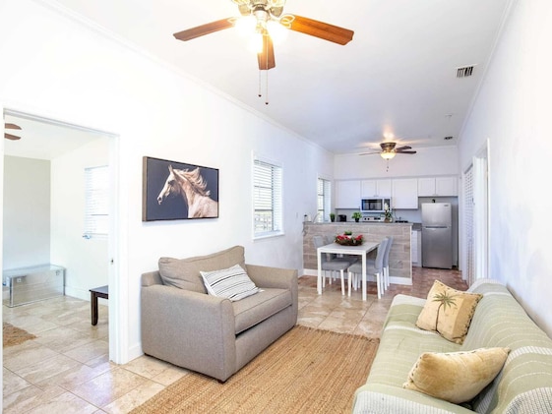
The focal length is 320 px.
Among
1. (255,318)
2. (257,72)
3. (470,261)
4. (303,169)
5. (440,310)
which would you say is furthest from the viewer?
(303,169)

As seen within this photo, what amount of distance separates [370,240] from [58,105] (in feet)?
16.5

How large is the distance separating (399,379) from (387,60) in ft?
9.06

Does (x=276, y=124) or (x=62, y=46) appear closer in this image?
(x=62, y=46)

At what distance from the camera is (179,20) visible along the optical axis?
94.8 inches

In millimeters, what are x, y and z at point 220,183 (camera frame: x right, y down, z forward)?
(-692, -296, 3934)

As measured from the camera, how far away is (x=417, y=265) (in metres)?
7.44

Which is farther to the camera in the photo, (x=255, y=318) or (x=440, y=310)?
(x=255, y=318)

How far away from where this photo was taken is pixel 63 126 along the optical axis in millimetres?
2351

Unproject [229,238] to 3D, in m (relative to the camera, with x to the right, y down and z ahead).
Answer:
(-0.60, 0.41, 4.07)

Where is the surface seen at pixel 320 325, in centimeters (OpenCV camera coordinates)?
(51, 136, 364)

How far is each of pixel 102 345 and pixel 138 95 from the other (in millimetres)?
2429

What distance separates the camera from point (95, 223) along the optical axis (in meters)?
4.50

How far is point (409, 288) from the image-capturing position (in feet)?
17.7

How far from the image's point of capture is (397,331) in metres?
2.21

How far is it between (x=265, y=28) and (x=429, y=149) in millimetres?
6574

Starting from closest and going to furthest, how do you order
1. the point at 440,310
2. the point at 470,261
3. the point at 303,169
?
the point at 440,310, the point at 470,261, the point at 303,169

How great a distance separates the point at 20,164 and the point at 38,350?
329cm

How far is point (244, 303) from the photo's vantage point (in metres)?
2.86

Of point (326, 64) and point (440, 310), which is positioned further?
point (326, 64)

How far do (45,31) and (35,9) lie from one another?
0.14 m

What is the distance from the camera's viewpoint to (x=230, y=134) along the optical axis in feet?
13.5

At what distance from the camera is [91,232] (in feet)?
14.8
